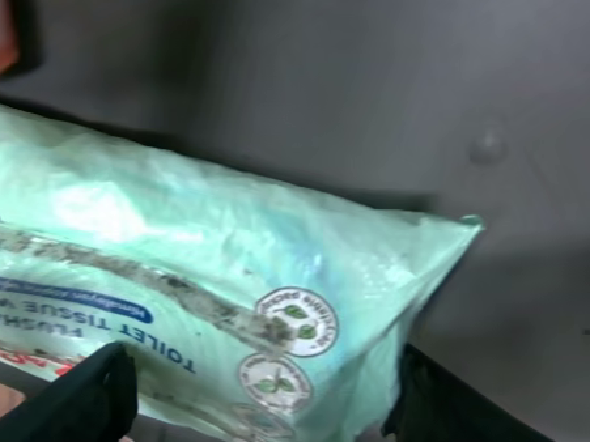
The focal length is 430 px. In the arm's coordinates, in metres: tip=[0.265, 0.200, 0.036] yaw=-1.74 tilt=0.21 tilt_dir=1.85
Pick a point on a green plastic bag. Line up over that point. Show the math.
Green plastic bag: at (86, 239)
Going straight down, the gripper lands at: (257, 365)
Offset right in the picture ≈ -0.032 m
Offset up in the picture ≈ 0.033 m
Picture right, in the arm's axes = (cos(yaw), sin(yaw)) = (cos(-1.74), sin(-1.74)) = (-0.168, -0.986)
Picture up, in the arm's axes = (-sin(yaw), cos(yaw)) = (0.986, -0.168)
Move = offset right × picture right + offset up × picture up = -0.032 × (-0.168, -0.986) + 0.033 × (0.986, -0.168) = (0.038, 0.026) m
Goal = tip + move = (0.265, 0.200) + (0.038, 0.026) = (0.303, 0.226) m
Distance to move = √(0.038² + 0.026²) = 0.046 m
Lined up before moving (within 0.02 m)? 0.046 ≥ 0.02, so no
